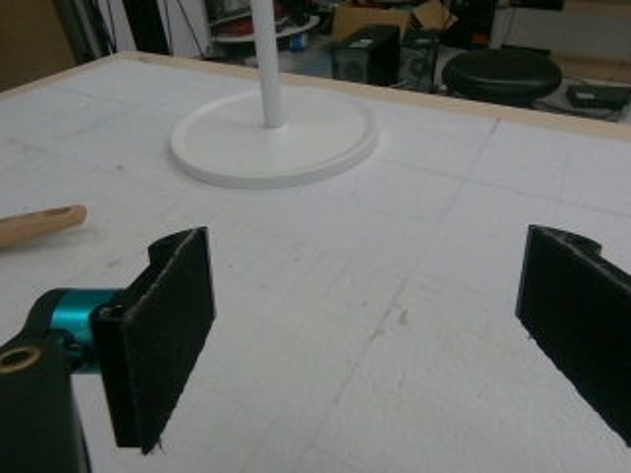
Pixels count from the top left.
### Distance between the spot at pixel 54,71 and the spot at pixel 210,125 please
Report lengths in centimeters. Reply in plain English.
~181.4 cm

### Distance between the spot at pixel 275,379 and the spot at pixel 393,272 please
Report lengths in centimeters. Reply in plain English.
~10.3 cm

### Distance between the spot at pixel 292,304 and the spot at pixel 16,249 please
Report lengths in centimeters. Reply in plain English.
~21.6 cm

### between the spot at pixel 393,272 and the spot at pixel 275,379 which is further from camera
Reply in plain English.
The spot at pixel 393,272, by depth.

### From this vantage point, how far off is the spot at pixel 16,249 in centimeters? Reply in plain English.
Roughly 31.6 cm from the viewpoint.

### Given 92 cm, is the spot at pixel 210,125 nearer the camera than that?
Yes.

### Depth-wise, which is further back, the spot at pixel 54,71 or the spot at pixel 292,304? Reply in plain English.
The spot at pixel 54,71 lies farther out.

